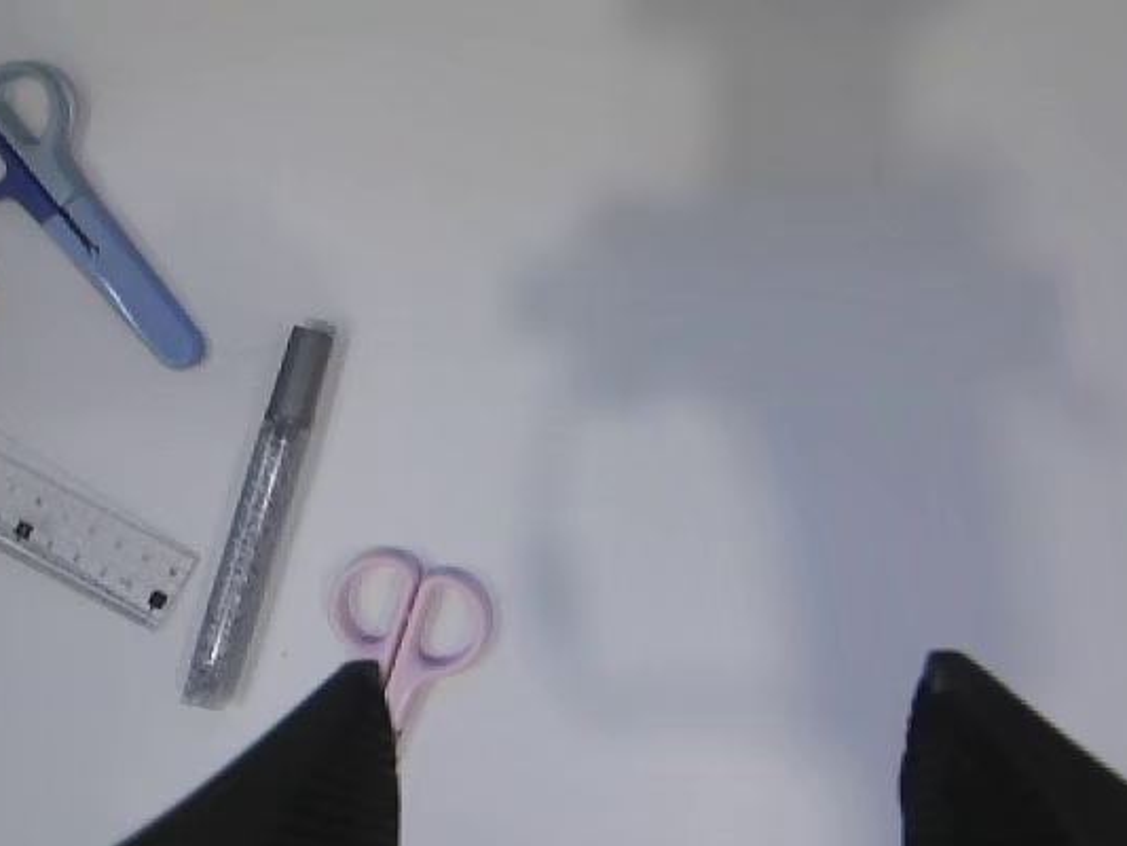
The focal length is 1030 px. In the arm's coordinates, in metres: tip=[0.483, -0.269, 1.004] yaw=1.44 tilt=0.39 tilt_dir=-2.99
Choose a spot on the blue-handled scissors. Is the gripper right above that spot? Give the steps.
Blue-handled scissors: at (45, 180)
Spot straight below the gripper: (707, 510)
Offset right in the picture ≈ -0.223 m
Offset up in the picture ≈ 0.110 m
Picture right, in the arm's axes = (cos(yaw), sin(yaw)) = (cos(1.44), sin(1.44)) = (0.130, 0.991)
Picture up, in the arm's axes = (-sin(yaw), cos(yaw)) = (-0.991, 0.130)
Move = offset right * picture right + offset up * picture up = -0.223 * (0.130, 0.991) + 0.110 * (-0.991, 0.130) = (-0.138, -0.207) m
Goal = tip + move = (0.483, -0.269) + (-0.138, -0.207) = (0.345, -0.476) m
Length of the move = sqrt((-0.138)^2 + (-0.207)^2) = 0.249 m
Lined up (within 0.02 m)? 0.249 >= 0.02, so no
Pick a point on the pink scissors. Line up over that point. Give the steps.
Pink scissors: at (411, 667)
Spot straight below the gripper: (707, 510)
Offset right in the picture ≈ -0.097 m
Offset up in the picture ≈ -0.051 m
Picture right, in the arm's axes = (cos(yaw), sin(yaw)) = (cos(1.44), sin(1.44)) = (0.130, 0.991)
Picture up, in the arm's axes = (-sin(yaw), cos(yaw)) = (-0.991, 0.130)
Move = offset right * picture right + offset up * picture up = -0.097 * (0.130, 0.991) + (-0.051) * (-0.991, 0.130) = (0.038, -0.103) m
Goal = tip + move = (0.483, -0.269) + (0.038, -0.103) = (0.521, -0.372) m
Length of the move = sqrt(0.038^2 + (-0.103)^2) = 0.110 m
Already lined up (within 0.02 m)? 0.110 >= 0.02, so no
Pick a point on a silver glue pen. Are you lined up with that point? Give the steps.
Silver glue pen: at (280, 449)
Spot straight below the gripper: (707, 510)
Offset right in the picture ≈ -0.140 m
Offset up in the picture ≈ 0.020 m
Picture right, in the arm's axes = (cos(yaw), sin(yaw)) = (cos(1.44), sin(1.44)) = (0.130, 0.991)
Picture up, in the arm's axes = (-sin(yaw), cos(yaw)) = (-0.991, 0.130)
Move = offset right * picture right + offset up * picture up = -0.140 * (0.130, 0.991) + 0.020 * (-0.991, 0.130) = (-0.038, -0.136) m
Goal = tip + move = (0.483, -0.269) + (-0.038, -0.136) = (0.445, -0.405) m
Length of the move = sqrt((-0.038)^2 + (-0.136)^2) = 0.141 m
Lined up (within 0.02 m)? 0.141 >= 0.02, so no
